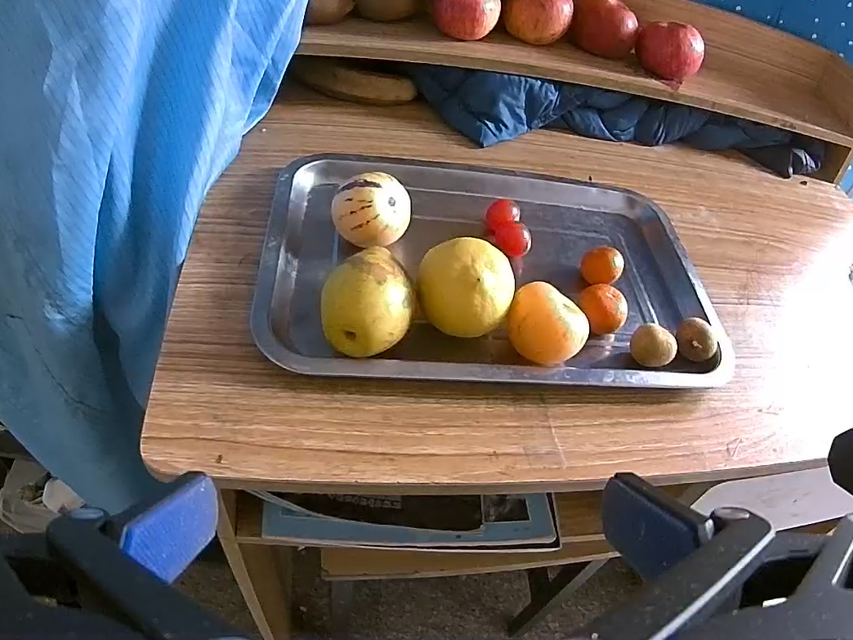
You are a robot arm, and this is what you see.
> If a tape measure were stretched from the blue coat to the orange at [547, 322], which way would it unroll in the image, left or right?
right
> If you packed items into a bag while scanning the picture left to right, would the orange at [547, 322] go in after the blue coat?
yes
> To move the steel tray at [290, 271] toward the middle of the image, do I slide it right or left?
right
